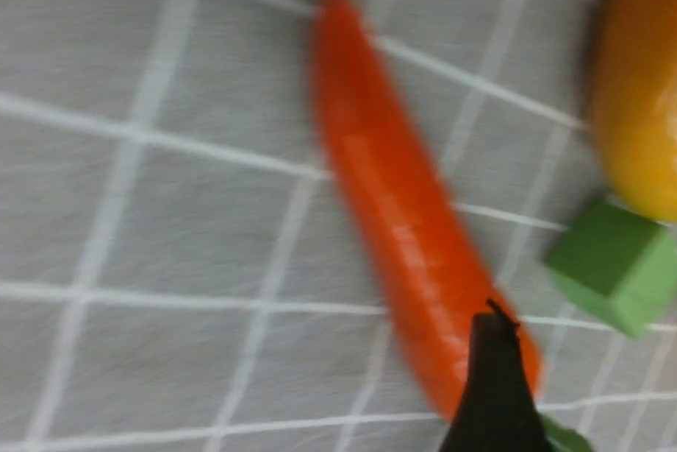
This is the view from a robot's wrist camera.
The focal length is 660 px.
Question: What's the small green cube's width? Tell me briefly.
Answer: 1.8 in, roughly.

Question: Given the small green cube and the long glossy orange carrot, return the one closer to the camera. Tell me briefly.
Answer: Should be the long glossy orange carrot.

Question: What is the distance between the long glossy orange carrot located at (406, 216) and the small green cube located at (615, 268), measured point to point? Tell me briefly.
Answer: Approximately 3.9 in.

